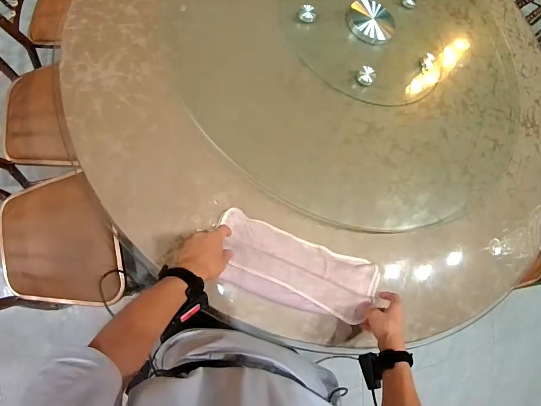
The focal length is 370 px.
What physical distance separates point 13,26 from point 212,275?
108.7 centimetres

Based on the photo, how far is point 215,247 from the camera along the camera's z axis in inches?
22.68

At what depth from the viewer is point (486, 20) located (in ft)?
3.414

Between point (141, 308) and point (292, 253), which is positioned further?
point (292, 253)

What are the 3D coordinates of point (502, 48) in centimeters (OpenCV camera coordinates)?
(82.8, -52.1, 102.4)

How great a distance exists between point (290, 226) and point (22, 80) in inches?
38.44

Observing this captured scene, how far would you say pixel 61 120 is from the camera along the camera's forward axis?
0.668m

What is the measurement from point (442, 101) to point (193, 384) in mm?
886

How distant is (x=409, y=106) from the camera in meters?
0.853

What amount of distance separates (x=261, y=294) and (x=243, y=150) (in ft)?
0.938

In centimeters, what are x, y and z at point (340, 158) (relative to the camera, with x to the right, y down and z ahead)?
(14.8, -9.4, 77.2)

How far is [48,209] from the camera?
0.852m

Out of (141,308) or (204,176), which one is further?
(204,176)

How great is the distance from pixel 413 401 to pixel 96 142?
744 millimetres

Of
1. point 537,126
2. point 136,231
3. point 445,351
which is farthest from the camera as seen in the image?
point 445,351

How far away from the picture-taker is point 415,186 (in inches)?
31.53

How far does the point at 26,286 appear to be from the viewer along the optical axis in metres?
0.839

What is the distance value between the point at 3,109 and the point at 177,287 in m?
1.333

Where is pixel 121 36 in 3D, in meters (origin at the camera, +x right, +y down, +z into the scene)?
(-0.344, -0.377, 0.733)

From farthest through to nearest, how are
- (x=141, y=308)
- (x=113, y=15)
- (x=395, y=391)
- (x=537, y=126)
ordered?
(x=537, y=126)
(x=113, y=15)
(x=395, y=391)
(x=141, y=308)

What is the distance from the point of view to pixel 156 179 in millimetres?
690

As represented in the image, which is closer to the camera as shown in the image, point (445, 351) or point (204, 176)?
point (204, 176)

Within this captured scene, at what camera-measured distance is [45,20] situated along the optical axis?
3.374ft
